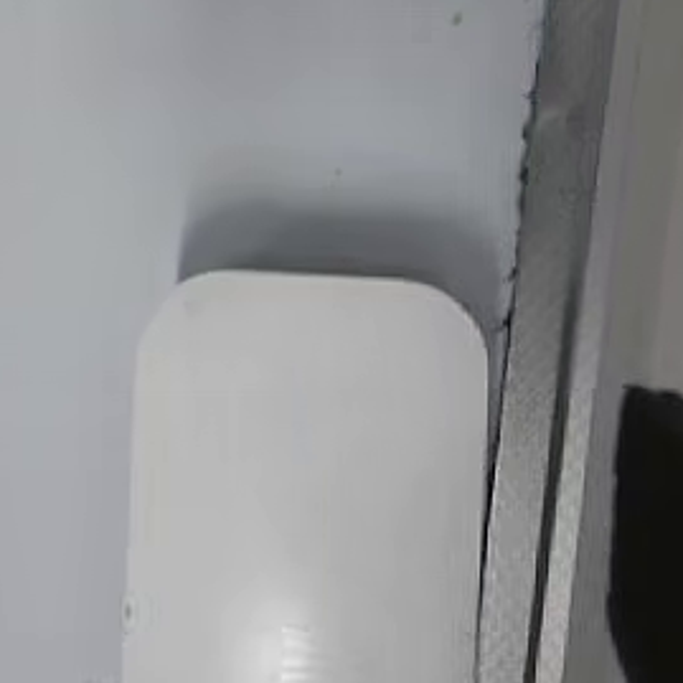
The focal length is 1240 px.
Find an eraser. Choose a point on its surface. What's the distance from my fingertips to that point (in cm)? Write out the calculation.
Where the fingertips would meet: at (275, 481), depth: about 12.1 cm
Eraser: at (293, 582), depth: about 24.6 cm
Forward = object depth - fingertip depth = 24.6 - 12.1 = 12.5 cm
Right of the fingertips: about 0.2 cm
Down from the fingertips: about 4.6 cm
Total distance = sqrt(forward^2 + right^2 + down^2) = sqrt(12.5^2 + 0.2^2 + 4.6^2) = 13.3 cm
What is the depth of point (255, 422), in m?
0.244
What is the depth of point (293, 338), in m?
0.241
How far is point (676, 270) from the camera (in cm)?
23.9
